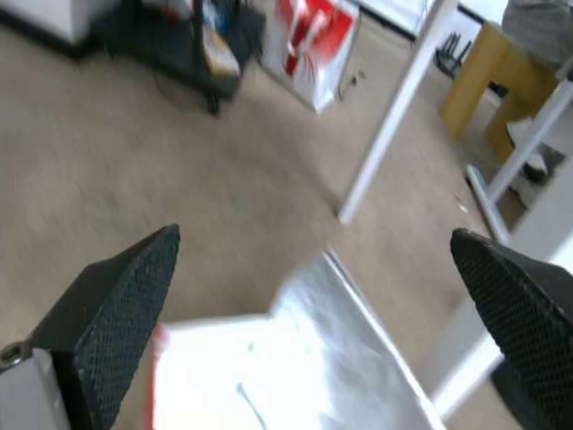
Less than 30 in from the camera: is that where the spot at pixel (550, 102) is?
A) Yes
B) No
B
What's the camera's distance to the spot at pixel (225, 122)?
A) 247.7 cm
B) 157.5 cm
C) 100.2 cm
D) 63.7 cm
C
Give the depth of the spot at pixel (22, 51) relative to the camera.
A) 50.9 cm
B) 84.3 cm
B
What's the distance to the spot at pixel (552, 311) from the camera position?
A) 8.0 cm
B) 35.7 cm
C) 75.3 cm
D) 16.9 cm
A
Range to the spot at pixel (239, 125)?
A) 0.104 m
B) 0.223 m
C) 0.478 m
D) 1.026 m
D
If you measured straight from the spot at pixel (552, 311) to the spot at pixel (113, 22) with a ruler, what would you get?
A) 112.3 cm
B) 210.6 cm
A
